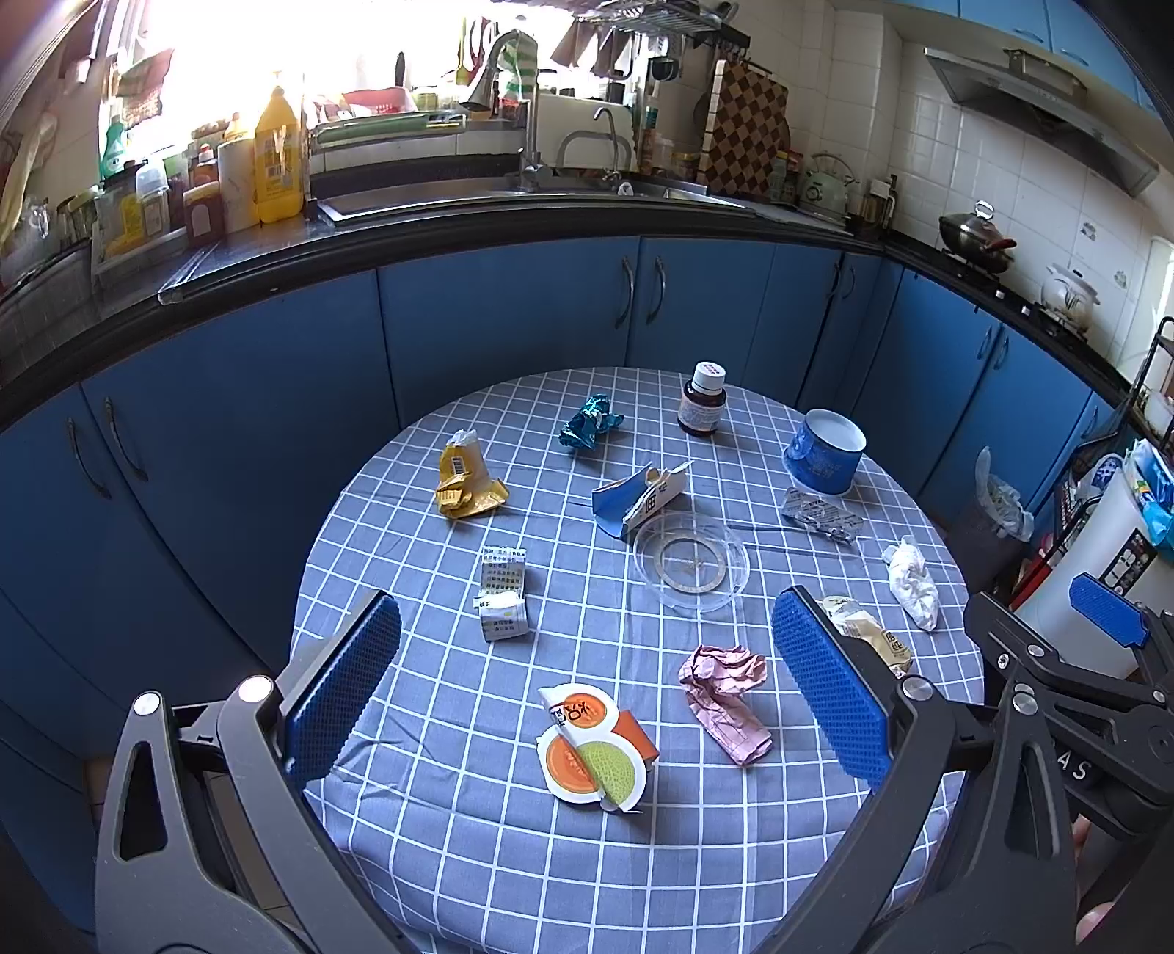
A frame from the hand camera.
Input: Figure out whether the teal foil @ (588, 426) or the orange melon lid @ (595, 756) is nearer the camera.
Output: The orange melon lid.
Input: which one is more distant the crumpled pink wrapper @ (723, 698) or the blue carton @ (643, 496)
Output: The blue carton.
Input: Which one is more distant from the lens: the small folded carton @ (503, 591) or the blue checked cloth @ (456, 830)?
Output: The small folded carton.
Input: Is the yellow packet @ (463, 481)'s width under 10 centimetres? Yes or no?
Output: Yes.
